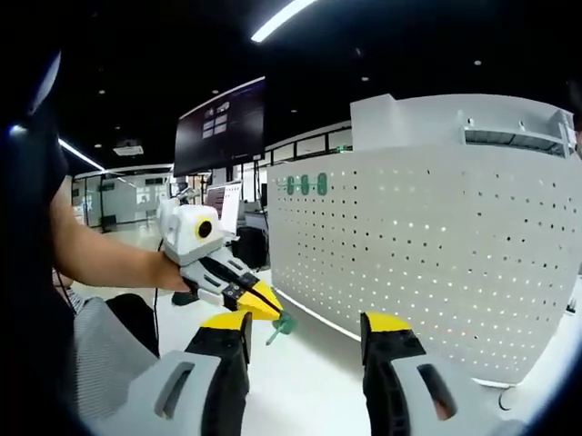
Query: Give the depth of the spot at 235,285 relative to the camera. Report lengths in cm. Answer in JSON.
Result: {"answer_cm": 20.6}
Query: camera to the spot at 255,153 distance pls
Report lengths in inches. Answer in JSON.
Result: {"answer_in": 24.5}
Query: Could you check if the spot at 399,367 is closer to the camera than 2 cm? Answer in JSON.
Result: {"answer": false}
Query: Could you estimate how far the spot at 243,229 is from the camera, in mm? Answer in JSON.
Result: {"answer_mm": 2864}
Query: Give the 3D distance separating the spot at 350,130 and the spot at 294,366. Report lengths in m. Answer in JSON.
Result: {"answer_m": 4.042}
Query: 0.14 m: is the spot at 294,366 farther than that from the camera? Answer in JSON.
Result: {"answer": true}
